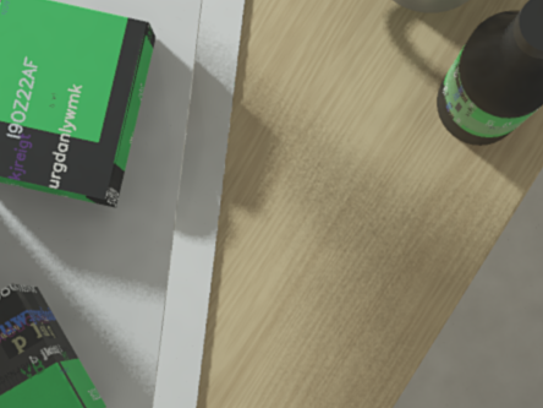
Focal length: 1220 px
Distance of the bottle at (506, 70) relative to the box at (59, 98)?
roughly 262mm
distance from camera to the box at (59, 98)?
roughly 534mm
In this image, which is closer: the bottle at (506, 70) or pixel (182, 279)?
the bottle at (506, 70)
